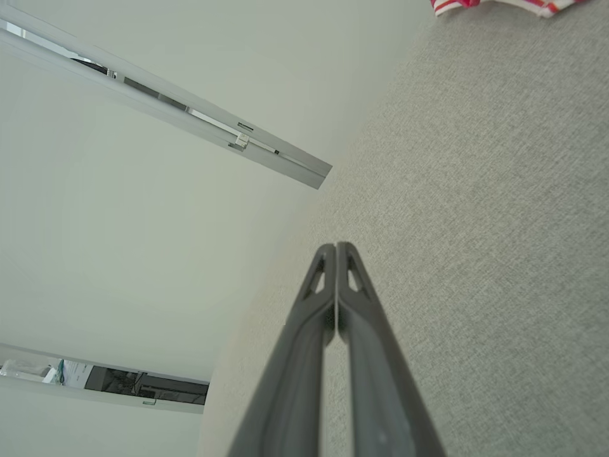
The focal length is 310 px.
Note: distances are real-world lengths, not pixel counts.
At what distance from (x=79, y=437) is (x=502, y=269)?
4.086 ft

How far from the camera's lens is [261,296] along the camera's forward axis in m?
0.528

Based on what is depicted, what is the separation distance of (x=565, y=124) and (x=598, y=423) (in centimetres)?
13.8

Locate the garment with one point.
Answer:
(548, 9)

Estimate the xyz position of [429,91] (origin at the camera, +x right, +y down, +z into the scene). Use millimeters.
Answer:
(115, -126, 278)

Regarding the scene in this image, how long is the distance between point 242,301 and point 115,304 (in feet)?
1.294

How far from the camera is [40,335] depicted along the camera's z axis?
1077 millimetres

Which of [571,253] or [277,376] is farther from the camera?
[571,253]

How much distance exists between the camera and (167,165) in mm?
768

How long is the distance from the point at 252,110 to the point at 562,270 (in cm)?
68.3

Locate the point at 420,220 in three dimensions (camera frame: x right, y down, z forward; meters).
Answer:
(0.085, -0.006, 0.225)

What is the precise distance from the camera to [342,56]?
65.1cm

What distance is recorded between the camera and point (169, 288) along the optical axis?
0.999 meters

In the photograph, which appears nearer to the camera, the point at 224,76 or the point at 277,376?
the point at 277,376

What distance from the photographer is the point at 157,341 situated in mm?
1144

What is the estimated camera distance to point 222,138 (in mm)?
740

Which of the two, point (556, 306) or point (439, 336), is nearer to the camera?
point (556, 306)

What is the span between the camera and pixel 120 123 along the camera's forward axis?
70.4cm
